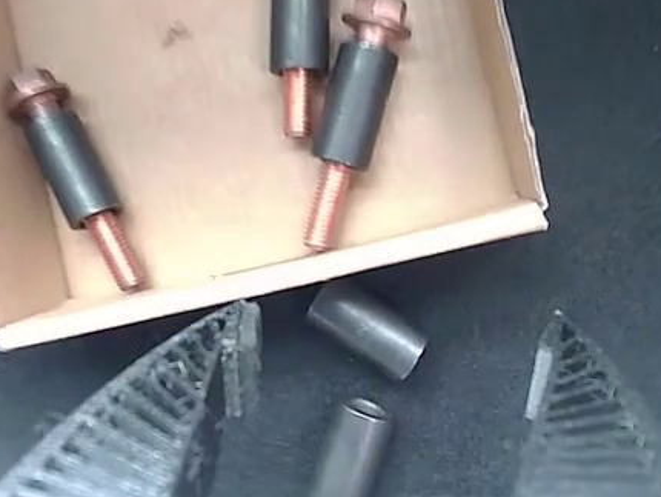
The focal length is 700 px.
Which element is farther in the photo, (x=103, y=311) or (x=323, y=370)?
(x=323, y=370)

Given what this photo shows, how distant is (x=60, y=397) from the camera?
9.34 inches

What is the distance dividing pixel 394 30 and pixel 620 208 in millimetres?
82

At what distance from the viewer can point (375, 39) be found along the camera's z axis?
194 millimetres

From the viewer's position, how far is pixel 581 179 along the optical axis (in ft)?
0.68

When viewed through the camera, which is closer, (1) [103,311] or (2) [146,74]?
(1) [103,311]

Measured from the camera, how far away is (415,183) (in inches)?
8.22

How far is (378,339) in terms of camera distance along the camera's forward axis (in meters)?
0.20

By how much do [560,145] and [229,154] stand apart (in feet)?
0.33

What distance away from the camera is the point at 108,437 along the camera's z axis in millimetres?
95

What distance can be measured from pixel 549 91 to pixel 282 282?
9.7cm

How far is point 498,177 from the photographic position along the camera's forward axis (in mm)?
203

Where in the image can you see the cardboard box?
(259, 270)

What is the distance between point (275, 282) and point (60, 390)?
10.6 centimetres

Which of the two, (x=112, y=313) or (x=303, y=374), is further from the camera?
(x=303, y=374)

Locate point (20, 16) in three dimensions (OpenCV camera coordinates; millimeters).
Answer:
(-105, -79, 229)

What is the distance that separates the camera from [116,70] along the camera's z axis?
0.23 meters

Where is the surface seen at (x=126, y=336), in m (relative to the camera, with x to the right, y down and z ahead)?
(-0.068, 0.029, 0.231)
